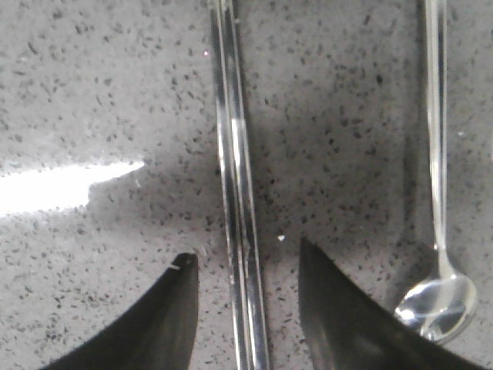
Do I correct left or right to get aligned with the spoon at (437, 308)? right
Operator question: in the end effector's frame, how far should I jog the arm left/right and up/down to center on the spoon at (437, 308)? right by 3.0in; down by 1.4in
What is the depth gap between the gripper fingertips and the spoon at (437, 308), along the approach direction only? ~1.2in
